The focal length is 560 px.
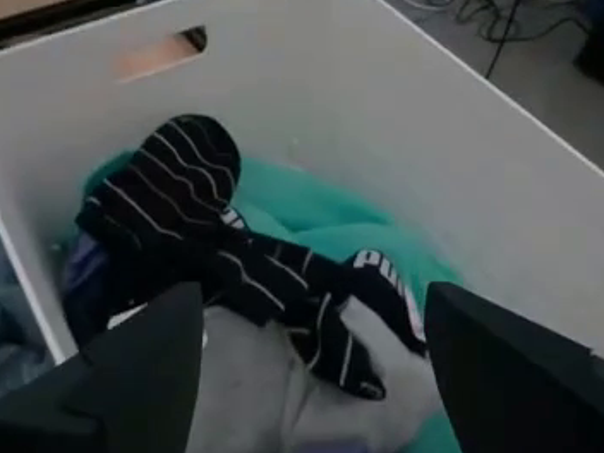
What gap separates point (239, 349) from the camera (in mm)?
341

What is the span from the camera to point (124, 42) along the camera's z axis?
375 mm

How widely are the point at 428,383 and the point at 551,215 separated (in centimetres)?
13.0

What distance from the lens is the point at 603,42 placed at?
1.753 metres

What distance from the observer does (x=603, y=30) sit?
5.679 feet

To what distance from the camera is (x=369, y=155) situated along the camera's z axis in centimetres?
48.0

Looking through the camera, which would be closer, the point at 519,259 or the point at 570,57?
the point at 519,259

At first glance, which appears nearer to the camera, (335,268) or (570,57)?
(335,268)

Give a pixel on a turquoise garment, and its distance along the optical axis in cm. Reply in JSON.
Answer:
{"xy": [350, 218], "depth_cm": 47.8}

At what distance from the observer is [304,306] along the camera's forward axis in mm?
349

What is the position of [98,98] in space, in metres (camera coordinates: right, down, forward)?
(-0.148, -0.093, 0.393)

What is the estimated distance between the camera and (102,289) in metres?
0.350

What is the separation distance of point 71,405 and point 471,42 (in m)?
2.055

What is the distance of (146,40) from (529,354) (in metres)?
0.368

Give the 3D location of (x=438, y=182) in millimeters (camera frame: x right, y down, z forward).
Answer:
(102, -33, 428)

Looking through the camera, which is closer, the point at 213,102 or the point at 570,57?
the point at 213,102

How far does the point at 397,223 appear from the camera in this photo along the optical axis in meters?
0.479

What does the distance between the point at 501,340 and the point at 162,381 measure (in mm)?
48
